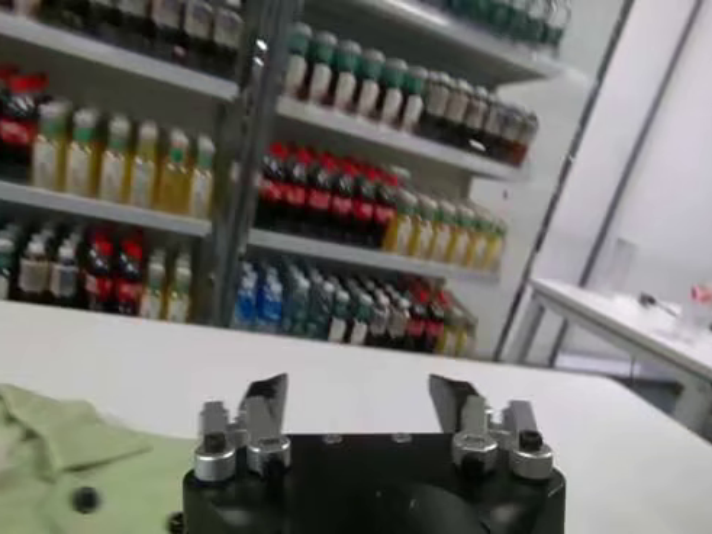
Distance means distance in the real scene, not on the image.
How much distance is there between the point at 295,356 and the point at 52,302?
0.990 metres

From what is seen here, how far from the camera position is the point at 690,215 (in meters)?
2.746

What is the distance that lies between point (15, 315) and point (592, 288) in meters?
2.791

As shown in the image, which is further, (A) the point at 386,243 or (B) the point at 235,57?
(A) the point at 386,243

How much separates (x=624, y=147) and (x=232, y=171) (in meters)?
2.178

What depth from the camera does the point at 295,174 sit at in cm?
133.8

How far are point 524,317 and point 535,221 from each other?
1.049 ft

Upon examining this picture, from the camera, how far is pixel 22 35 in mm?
1012

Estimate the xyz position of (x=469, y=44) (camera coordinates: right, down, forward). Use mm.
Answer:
(334, -661, 1450)

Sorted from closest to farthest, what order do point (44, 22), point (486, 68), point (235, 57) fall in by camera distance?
point (44, 22)
point (235, 57)
point (486, 68)

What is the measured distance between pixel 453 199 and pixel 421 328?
1.727ft

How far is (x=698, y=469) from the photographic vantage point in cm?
55.5

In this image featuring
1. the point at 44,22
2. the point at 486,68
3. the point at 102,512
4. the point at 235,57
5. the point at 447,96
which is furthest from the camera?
the point at 486,68

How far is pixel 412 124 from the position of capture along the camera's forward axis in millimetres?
1442

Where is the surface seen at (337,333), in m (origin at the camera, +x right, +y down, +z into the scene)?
(-0.061, 0.206, 1.494)

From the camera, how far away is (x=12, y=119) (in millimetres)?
1052

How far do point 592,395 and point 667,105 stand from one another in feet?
7.910

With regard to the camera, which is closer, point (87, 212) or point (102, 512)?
point (102, 512)

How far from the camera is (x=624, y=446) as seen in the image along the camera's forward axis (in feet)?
1.811

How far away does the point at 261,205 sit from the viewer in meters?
1.322

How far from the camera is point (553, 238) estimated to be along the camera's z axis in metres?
2.559

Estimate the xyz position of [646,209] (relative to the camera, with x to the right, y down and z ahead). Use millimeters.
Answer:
(1555, -306, 2654)

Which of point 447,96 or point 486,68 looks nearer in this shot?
point 447,96
